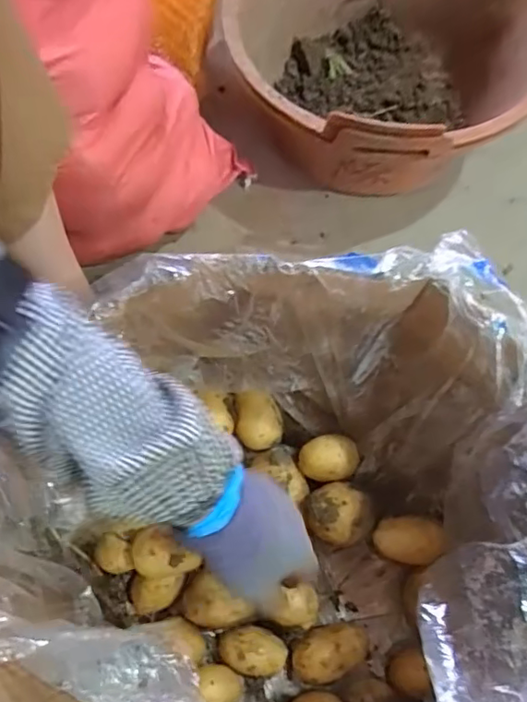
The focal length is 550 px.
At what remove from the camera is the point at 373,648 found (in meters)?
0.534

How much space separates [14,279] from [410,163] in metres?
0.554

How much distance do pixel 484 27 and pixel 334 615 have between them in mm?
774

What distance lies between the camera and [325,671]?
48.6 centimetres

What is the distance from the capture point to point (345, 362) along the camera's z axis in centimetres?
50.9

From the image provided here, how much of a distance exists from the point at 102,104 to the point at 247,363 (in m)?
0.265

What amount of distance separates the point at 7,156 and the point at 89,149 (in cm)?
14.6

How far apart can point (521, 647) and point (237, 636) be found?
271mm

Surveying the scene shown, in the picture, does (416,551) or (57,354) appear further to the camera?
(416,551)

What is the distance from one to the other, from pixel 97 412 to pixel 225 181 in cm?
57.4

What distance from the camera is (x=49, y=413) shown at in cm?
26.9

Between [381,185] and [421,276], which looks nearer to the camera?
[421,276]

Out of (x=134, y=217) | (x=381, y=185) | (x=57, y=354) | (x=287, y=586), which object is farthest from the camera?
(x=381, y=185)

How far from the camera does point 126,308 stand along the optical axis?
16.64 inches

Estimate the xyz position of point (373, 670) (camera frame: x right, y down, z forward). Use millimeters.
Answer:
(113, 330, 517)

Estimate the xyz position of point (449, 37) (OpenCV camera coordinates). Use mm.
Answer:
(245, -400, 890)

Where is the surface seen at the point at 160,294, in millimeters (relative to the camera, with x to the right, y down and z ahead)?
(-80, -36, 431)

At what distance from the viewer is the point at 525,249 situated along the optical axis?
2.555 ft

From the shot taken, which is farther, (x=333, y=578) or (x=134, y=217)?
(x=134, y=217)

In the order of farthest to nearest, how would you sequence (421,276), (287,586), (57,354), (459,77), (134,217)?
(459,77)
(134,217)
(287,586)
(421,276)
(57,354)

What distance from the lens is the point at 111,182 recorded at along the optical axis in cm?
58.7

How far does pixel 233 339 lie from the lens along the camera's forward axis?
0.489 meters

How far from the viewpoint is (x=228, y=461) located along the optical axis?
0.315 m
